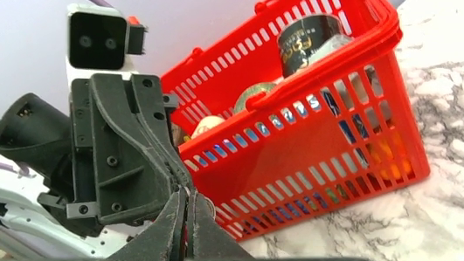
Please say whether the red basket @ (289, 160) lies to the right of the robot's hand. Write 1 for yes and 0 for no.
Answer:
1
Give the along-axis distance from the fingertip plane to the red basket. Measure in centimeters.
Answer:
19.3
